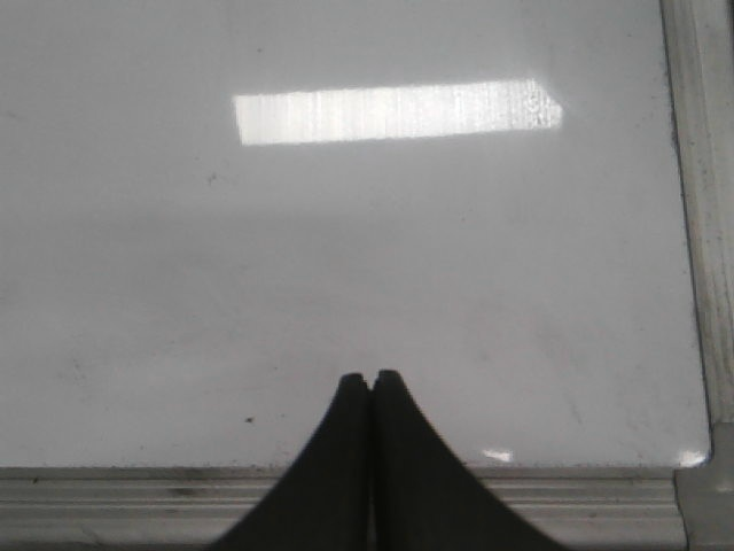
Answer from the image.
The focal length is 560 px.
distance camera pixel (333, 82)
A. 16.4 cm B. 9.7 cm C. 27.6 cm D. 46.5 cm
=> A.
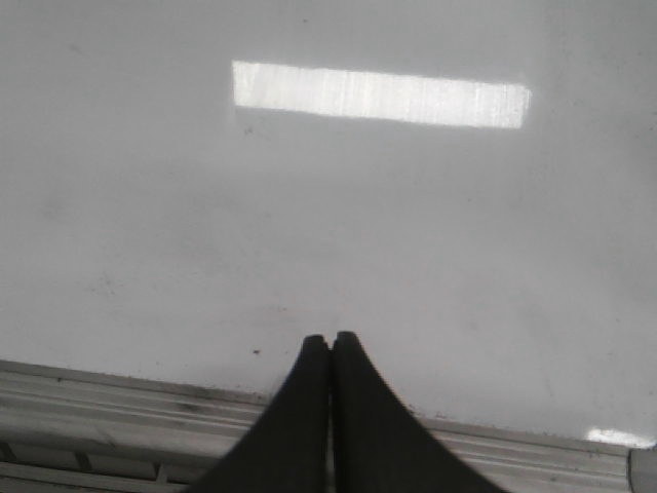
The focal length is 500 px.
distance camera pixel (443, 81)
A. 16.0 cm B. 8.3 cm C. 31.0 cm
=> A.
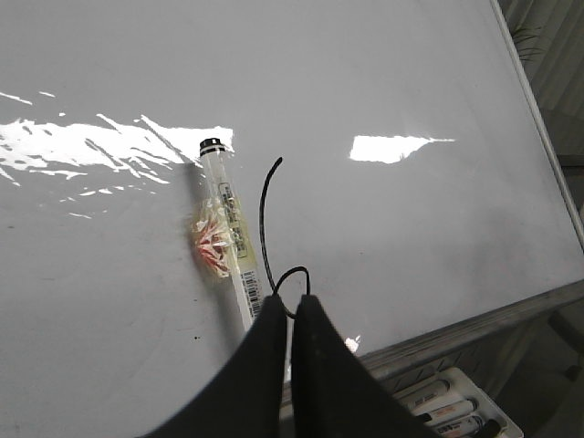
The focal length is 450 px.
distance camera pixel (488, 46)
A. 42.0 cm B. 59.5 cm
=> B.
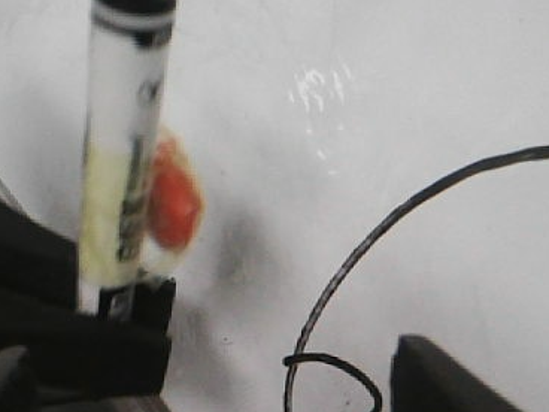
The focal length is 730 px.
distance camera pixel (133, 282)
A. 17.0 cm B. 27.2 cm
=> A.
